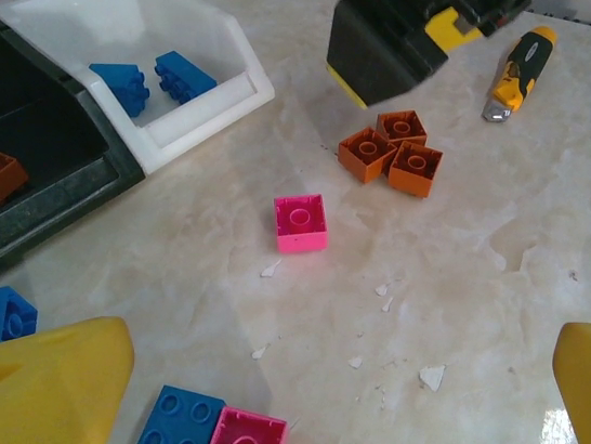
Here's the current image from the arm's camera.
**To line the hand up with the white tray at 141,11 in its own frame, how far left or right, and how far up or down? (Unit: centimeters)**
18.9 centimeters to the left, then 4.7 centimeters up

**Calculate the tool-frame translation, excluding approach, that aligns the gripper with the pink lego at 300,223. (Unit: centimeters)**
2.7 centimeters to the left, then 6.8 centimeters down

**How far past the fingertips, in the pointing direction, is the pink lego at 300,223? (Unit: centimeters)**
16.5 centimeters

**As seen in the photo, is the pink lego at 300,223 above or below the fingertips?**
above

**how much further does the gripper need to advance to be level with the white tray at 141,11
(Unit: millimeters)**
358 millimeters

